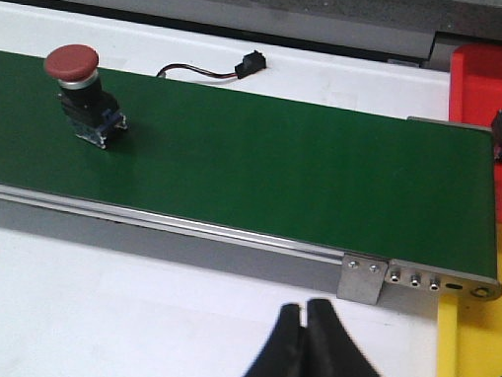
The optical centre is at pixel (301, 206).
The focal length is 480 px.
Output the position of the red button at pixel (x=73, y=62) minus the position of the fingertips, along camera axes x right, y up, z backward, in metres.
(-0.166, 0.135, -0.234)
